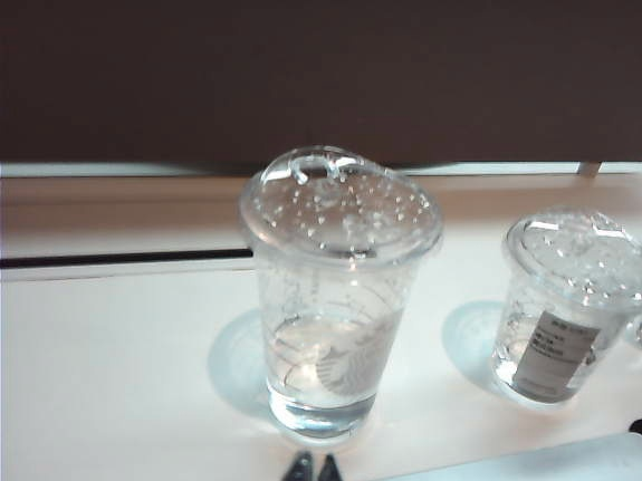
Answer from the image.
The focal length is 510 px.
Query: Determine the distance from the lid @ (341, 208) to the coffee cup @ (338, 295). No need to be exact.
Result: 0.04 m
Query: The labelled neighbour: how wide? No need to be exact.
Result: 0.08 m
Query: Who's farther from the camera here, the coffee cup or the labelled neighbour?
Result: the labelled neighbour
